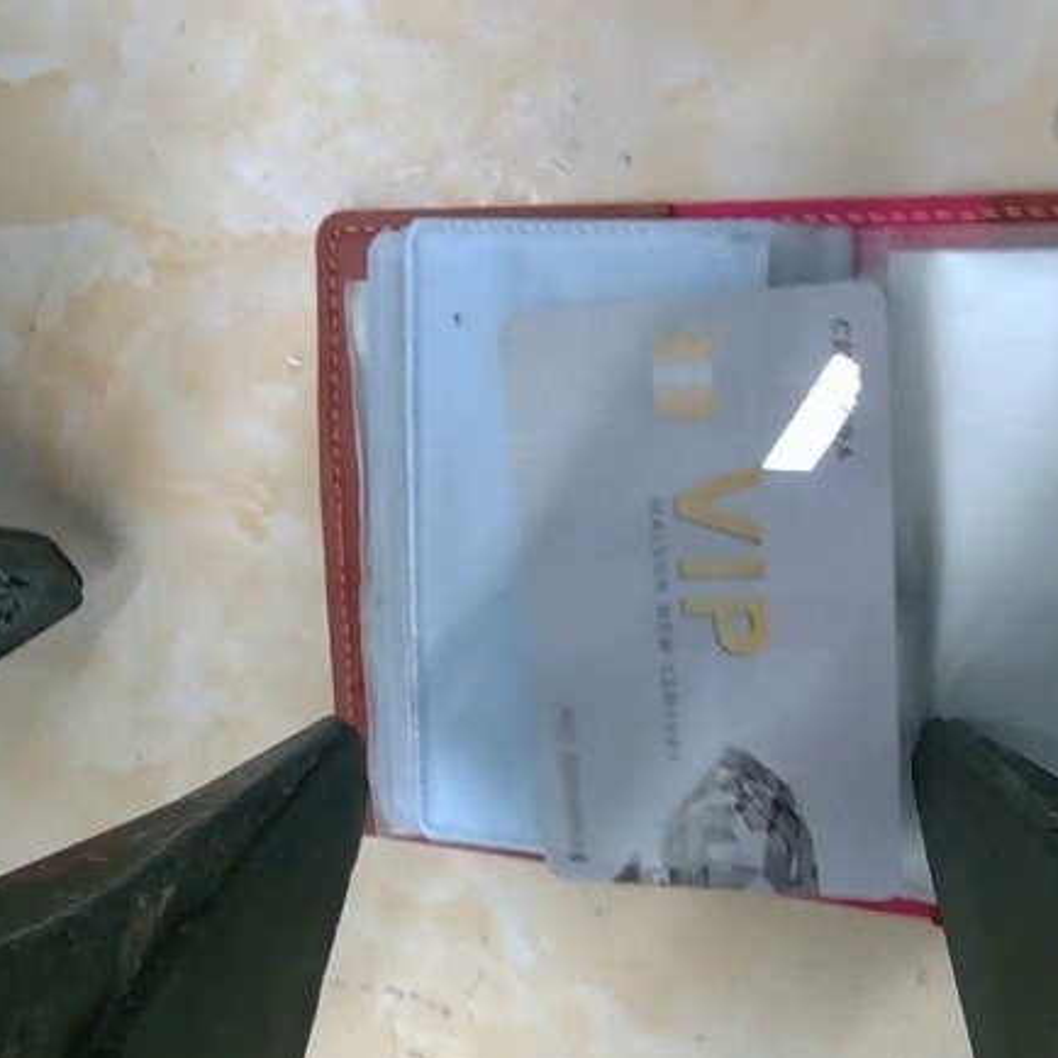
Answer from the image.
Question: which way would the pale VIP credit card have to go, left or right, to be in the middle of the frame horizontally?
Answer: left

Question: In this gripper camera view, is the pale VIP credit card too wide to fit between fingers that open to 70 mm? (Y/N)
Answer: N

